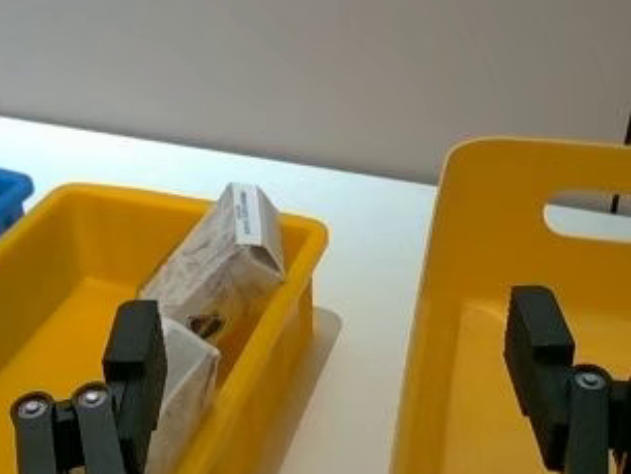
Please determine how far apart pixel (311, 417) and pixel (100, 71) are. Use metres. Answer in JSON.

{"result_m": 0.385}

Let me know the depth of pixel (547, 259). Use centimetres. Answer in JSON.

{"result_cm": 48.8}

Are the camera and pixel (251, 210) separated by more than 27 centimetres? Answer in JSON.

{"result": true}

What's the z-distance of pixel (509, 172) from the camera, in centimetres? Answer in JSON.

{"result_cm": 46.0}

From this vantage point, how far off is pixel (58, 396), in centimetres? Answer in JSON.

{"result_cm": 43.7}

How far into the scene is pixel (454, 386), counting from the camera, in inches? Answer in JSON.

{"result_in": 18.0}

